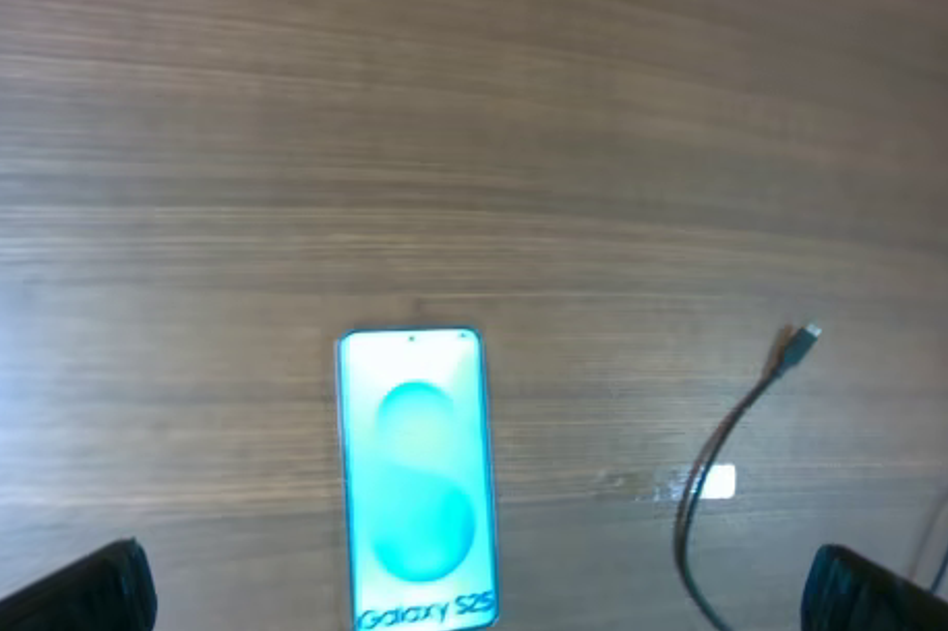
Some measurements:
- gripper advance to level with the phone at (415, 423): 20.0 cm
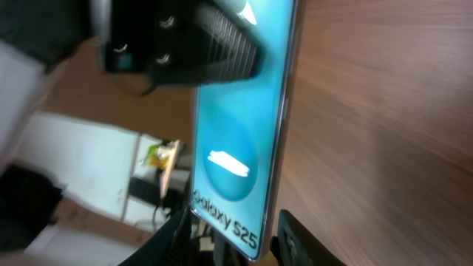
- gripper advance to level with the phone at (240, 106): 4.3 cm
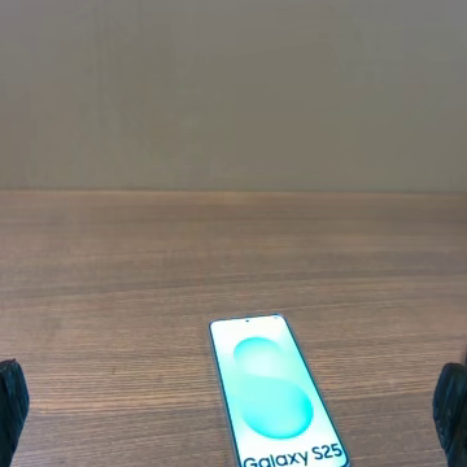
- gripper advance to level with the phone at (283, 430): 12.1 cm
